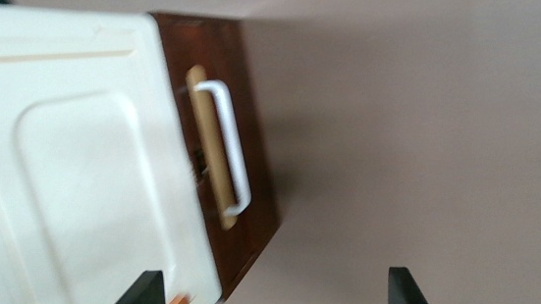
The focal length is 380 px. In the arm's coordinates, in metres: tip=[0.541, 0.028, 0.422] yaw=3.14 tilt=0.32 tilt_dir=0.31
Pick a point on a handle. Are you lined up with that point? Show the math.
Handle: at (231, 149)
Going straight down, the gripper lands at: (380, 97)
Offset right in the picture ≈ -0.160 m
Offset up in the picture ≈ -0.044 m
Picture right, in the arm's axes = (cos(yaw), sin(yaw)) = (cos(3.14), sin(3.14)) = (-1.000, 0.002)
Picture up, in the arm's axes = (-sin(yaw), cos(yaw)) = (-0.002, -1.000)
Move = offset right * picture right + offset up * picture up = -0.160 * (-1.000, 0.002) + (-0.044) * (-0.002, -1.000) = (0.160, 0.044) m
Target = tip + move = (0.541, 0.028) + (0.160, 0.044) = (0.701, 0.072) m
Distance to move = sqrt(0.160^2 + 0.044^2) = 0.166 m
Lined up (within 0.02 m)? 0.166 >= 0.02, so no
